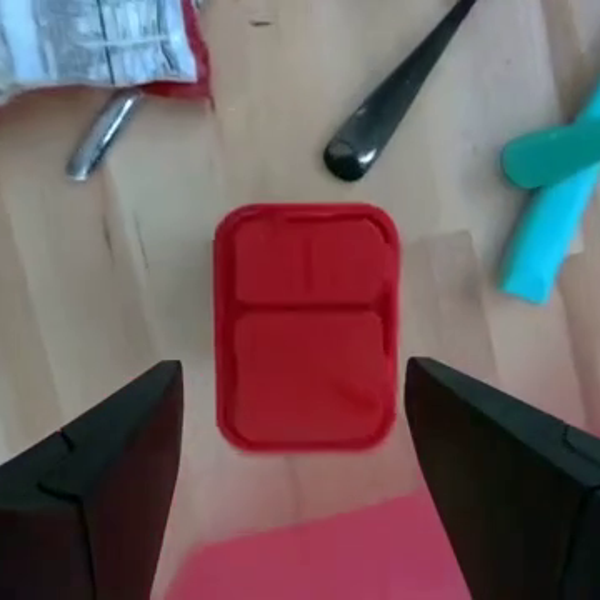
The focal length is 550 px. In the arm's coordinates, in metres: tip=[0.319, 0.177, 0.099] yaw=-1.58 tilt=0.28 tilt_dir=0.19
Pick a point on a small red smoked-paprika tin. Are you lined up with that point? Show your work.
Small red smoked-paprika tin: at (305, 325)
Spot straight below the gripper: (302, 362)
Offset right in the picture ≈ 0.001 m
Offset up in the picture ≈ 0.009 m
Picture right, in the arm's axes = (cos(yaw), sin(yaw)) = (cos(-1.58), sin(-1.58)) = (-0.009, -1.000)
Picture up, in the arm's axes = (-sin(yaw), cos(yaw)) = (1.000, -0.009)
Move = offset right × picture right + offset up × picture up = 0.001 × (-0.009, -1.000) + 0.009 × (1.000, -0.009) = (0.009, -0.001) m
Goal = tip + move = (0.319, 0.177) + (0.009, -0.001) = (0.328, 0.176) m
Distance to move = √(0.009² + (-0.001)²) = 0.009 m
Lined up (within 0.02 m)? 0.009 < 0.02, so yes
